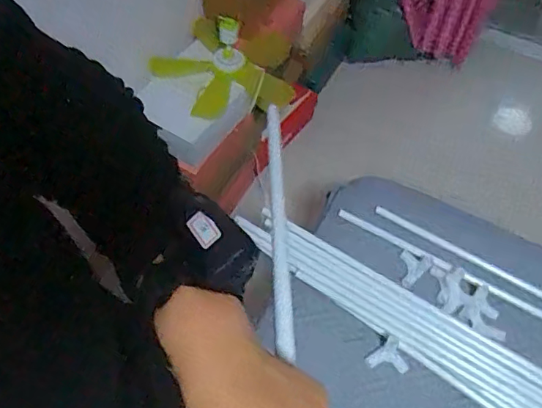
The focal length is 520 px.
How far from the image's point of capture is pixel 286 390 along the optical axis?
1.000ft

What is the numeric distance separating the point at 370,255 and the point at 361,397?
259 millimetres

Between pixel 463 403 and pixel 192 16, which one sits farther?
pixel 192 16

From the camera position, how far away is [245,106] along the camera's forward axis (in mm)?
1329

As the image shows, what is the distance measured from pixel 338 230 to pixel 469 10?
1293 mm

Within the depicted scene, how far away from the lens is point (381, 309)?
91.2 centimetres

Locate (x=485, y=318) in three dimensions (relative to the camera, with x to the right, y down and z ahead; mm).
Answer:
(375, 201, 913)

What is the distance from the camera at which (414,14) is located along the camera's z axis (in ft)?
6.576

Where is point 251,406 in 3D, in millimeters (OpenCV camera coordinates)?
(-11, 112, 289)

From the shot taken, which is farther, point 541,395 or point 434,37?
point 434,37

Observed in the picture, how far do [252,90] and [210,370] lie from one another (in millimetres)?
1101

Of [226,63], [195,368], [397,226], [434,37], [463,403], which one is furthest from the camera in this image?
[434,37]

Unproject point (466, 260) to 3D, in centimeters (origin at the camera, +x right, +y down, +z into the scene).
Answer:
(35.9, 10.4, 95.8)

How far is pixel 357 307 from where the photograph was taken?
0.919 meters

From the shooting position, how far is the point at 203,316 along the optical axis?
0.319 metres

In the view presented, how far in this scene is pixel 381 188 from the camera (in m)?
1.093

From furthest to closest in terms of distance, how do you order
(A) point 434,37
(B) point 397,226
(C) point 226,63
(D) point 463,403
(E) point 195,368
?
(A) point 434,37 → (C) point 226,63 → (B) point 397,226 → (D) point 463,403 → (E) point 195,368

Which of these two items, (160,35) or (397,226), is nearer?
(397,226)

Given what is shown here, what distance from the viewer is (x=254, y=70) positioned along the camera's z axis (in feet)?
4.386

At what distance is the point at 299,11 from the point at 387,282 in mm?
1006

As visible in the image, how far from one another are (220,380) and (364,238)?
28.93 inches

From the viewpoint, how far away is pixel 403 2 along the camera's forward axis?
6.420 ft

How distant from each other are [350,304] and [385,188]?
292mm
